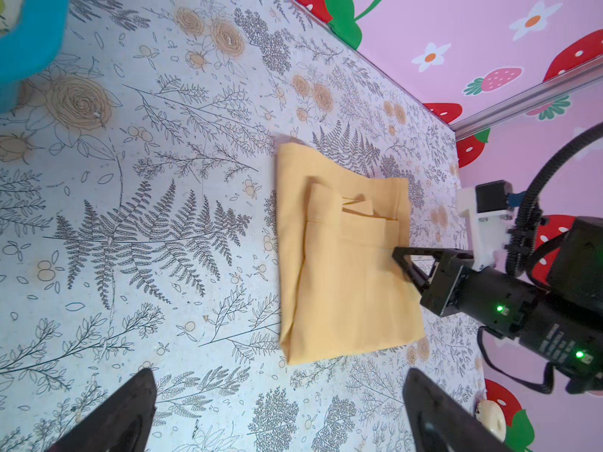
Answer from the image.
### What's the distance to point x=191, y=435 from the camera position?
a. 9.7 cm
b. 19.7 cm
b

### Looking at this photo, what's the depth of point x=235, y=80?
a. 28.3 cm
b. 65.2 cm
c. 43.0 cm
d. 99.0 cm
a

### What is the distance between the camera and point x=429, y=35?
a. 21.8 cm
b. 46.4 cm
b

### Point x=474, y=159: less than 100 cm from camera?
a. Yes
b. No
a

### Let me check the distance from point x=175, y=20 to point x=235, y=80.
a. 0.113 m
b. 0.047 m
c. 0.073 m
c

